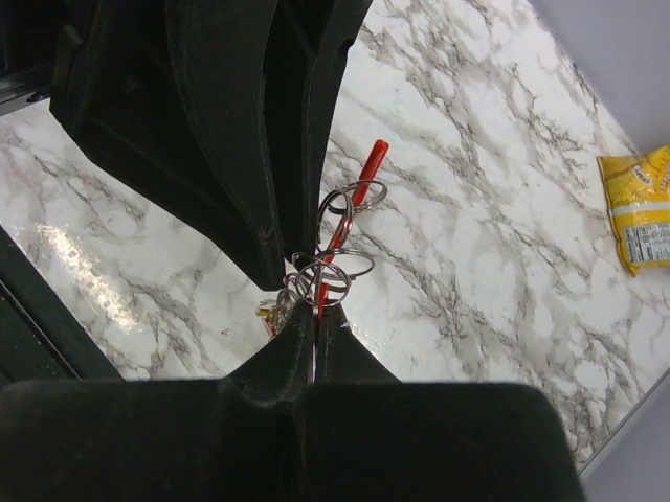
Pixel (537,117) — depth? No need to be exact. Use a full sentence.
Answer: The distance between the camera and pixel (537,117) comes out to 56 cm.
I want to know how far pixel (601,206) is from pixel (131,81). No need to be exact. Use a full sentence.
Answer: A string stretched from pixel (601,206) to pixel (131,81) would measure 62 cm.
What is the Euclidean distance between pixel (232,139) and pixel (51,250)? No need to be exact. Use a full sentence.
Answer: Between pixel (232,139) and pixel (51,250), the distance is 43 cm.
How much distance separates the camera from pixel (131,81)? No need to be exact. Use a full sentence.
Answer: Pixel (131,81) appears at a camera distance of 10 cm.
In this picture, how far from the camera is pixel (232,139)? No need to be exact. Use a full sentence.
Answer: The camera sees pixel (232,139) at a depth of 9 cm.
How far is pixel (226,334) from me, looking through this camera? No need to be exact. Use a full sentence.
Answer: The image puts pixel (226,334) at a depth of 45 cm.
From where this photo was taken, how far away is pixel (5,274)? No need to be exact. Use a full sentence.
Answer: The depth of pixel (5,274) is 42 cm.
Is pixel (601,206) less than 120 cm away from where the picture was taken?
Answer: yep
